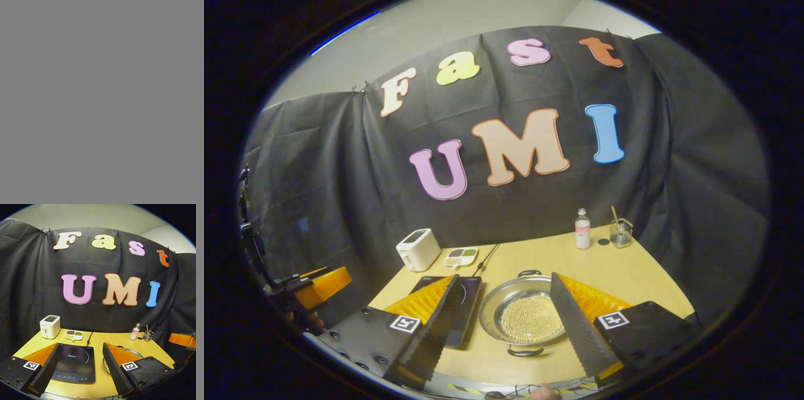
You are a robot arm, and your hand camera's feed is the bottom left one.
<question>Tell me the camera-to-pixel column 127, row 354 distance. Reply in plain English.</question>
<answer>The camera is 99 millimetres from pixel column 127, row 354.</answer>
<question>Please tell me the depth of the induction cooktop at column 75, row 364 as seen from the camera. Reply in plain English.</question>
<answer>It's 328 millimetres away.</answer>
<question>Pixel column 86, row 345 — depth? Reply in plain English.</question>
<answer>Estimated at 565 millimetres.</answer>
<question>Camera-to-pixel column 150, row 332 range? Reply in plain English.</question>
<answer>Maybe 752 millimetres.</answer>
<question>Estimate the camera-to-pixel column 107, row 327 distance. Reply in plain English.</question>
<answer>827 millimetres, roughly.</answer>
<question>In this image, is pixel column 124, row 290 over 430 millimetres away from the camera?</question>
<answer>yep</answer>
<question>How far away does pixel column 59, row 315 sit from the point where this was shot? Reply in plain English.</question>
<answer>752 millimetres.</answer>
